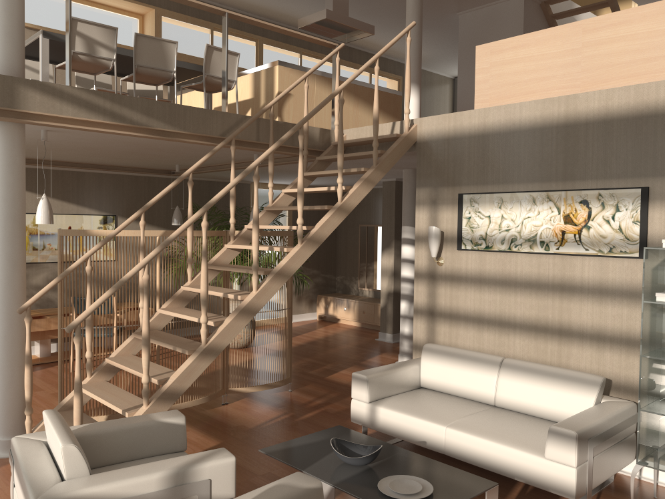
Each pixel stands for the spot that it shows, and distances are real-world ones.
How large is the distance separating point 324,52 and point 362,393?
7.79 m

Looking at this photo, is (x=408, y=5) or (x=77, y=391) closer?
(x=77, y=391)

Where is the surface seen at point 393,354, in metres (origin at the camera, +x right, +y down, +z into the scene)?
(0.81, 1.40, 7.90)

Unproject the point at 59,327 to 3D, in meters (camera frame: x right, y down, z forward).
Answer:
(-2.15, 0.61, 4.66)

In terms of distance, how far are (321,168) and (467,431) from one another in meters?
3.04

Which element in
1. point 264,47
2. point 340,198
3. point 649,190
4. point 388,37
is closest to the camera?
point 649,190

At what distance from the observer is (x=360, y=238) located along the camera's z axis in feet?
34.8

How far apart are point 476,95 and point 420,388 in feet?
8.45

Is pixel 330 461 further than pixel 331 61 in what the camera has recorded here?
No

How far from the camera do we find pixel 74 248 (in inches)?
307

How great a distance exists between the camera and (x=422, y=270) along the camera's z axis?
5434 millimetres

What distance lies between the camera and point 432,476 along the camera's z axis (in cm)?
333

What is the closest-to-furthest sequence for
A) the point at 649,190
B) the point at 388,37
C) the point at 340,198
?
1. the point at 649,190
2. the point at 340,198
3. the point at 388,37

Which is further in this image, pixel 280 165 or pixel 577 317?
pixel 280 165

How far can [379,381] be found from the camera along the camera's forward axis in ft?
14.8

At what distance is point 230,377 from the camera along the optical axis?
660cm

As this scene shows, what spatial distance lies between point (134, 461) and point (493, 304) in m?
3.02

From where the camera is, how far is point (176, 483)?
270cm

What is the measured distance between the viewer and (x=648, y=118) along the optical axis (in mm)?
4015

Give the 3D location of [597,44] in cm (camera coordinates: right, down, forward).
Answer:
(199, -154, 445)

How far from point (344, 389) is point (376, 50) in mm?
7517

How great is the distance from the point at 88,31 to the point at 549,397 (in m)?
4.89

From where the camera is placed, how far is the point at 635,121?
407 centimetres
